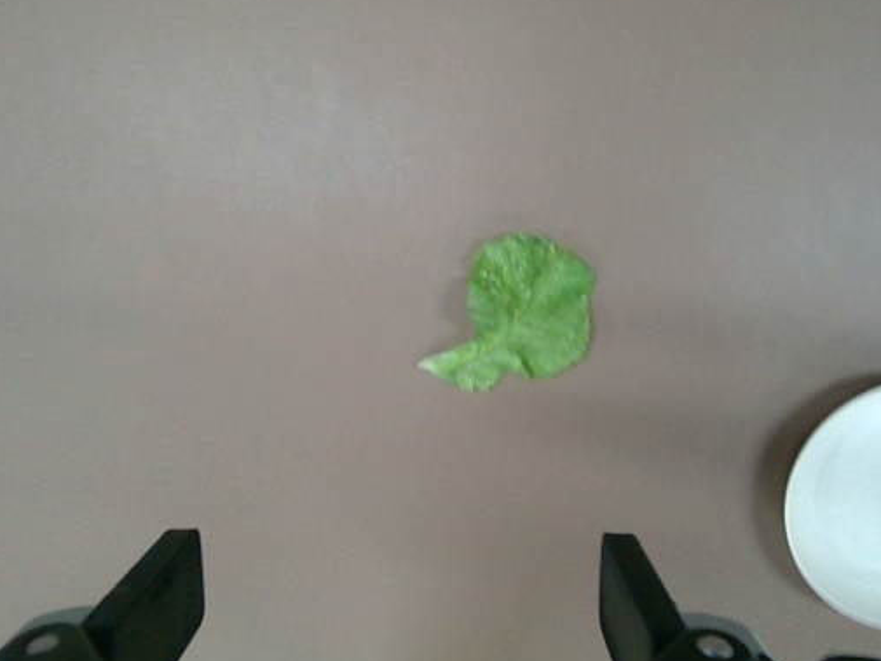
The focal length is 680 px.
<question>Am I, at my fingertips, closer than 80 centimeters to the lettuce at (524, 311)? True or false?</question>
<answer>True</answer>
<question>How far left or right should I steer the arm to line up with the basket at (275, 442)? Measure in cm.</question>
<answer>I don't see any basket in this image.</answer>
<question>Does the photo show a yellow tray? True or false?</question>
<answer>False</answer>
